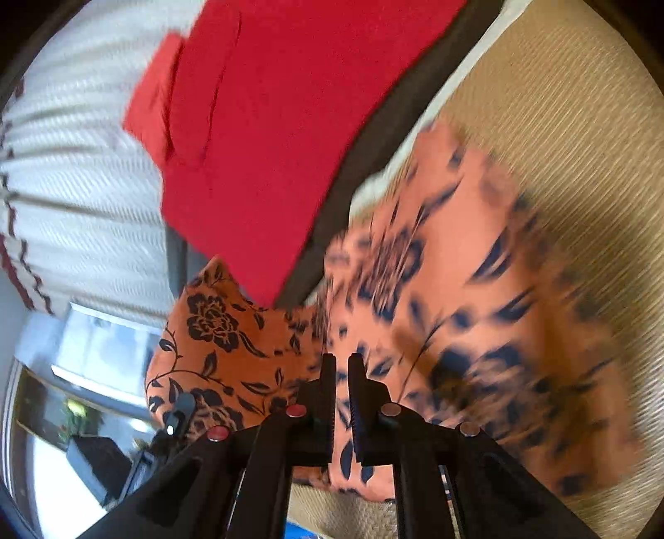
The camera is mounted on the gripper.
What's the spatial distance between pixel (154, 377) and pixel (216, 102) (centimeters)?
50.6

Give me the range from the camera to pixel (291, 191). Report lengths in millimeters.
446

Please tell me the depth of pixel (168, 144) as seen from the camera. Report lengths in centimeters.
49.6

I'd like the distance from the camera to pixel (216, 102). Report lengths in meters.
0.376

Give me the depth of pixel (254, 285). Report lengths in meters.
0.638

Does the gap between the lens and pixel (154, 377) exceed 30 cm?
No

